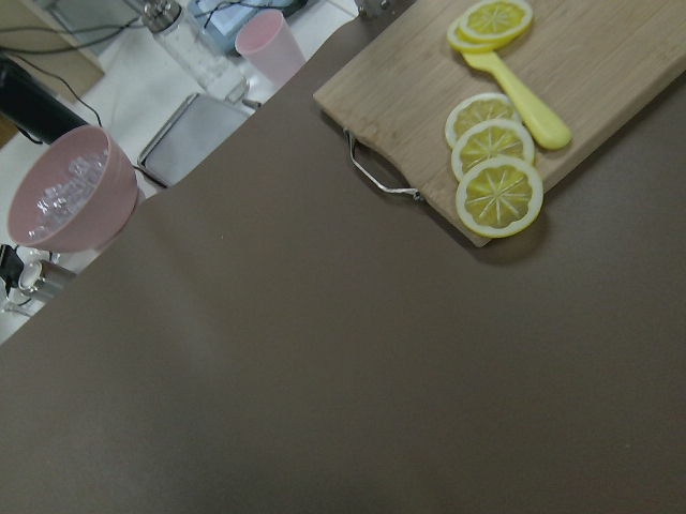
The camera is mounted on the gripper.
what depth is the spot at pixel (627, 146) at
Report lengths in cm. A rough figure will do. 34 cm
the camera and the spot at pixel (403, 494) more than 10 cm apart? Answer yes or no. Yes
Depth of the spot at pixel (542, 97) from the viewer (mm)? 365 mm
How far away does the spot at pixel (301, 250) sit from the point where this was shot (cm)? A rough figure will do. 43 cm
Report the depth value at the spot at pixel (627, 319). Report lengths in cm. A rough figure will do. 29 cm
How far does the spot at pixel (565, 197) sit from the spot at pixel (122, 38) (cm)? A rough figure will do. 103 cm
